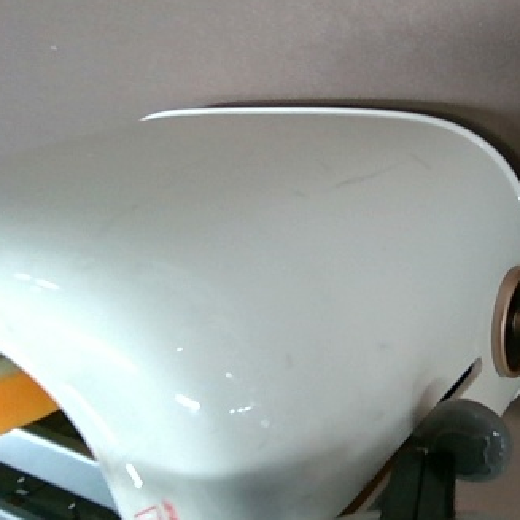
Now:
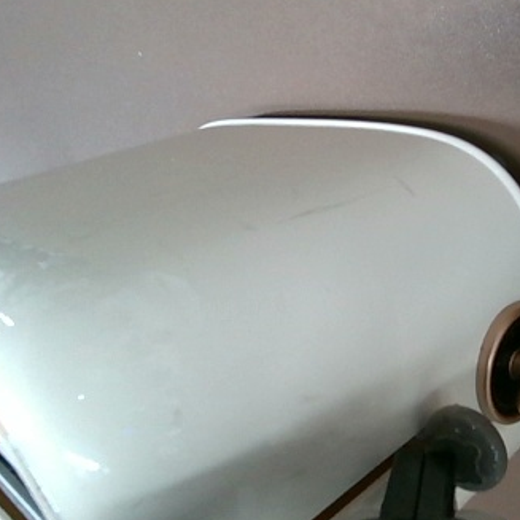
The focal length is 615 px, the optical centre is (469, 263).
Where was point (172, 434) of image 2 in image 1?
[286, 378]
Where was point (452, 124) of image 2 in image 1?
[430, 111]
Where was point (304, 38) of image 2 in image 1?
[268, 31]
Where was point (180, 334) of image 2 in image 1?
[277, 288]
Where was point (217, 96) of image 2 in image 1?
[156, 90]
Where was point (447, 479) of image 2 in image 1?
on the gripper
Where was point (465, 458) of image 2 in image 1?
on the gripper
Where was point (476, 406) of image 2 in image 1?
[493, 358]
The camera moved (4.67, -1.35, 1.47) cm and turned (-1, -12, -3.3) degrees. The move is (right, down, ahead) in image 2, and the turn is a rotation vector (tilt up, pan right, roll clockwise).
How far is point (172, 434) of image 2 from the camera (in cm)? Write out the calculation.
Same point in image 1: (286, 378)
Lens distortion: small
Without the rotation = (286, 378) rotated by (1, 12, 3.3) degrees = (414, 356)
Disparity in x = 414 - 172 = 242 px
Pixels from centre = 414 - 469 = -55 px
Depth = (focal length * move right - pixels from centre * move ahead) / disparity = (615 * 4.67 - (-55) * 1.47) / 242 = (2872.05 - (-80.85)) / 242 = 2952.9 / 242 = 12.2 cm
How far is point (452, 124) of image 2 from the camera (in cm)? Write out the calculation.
Same point in image 1: (430, 111)
Lens distortion: small
Without the rotation = (430, 111) rotated by (1, 12, 3.3) degrees = (569, 100)
Disparity in x = 569 - 452 = 117 px
Pixels from centre = 569 - 469 = 100 px
Depth = (focal length * move right - pixels from centre * move ahead) / disparity = (615 * 4.67 - 100 * 1.47) / 117 = (2872.05 - 147) / 117 = 2725.05 / 117 = 23.3 cm
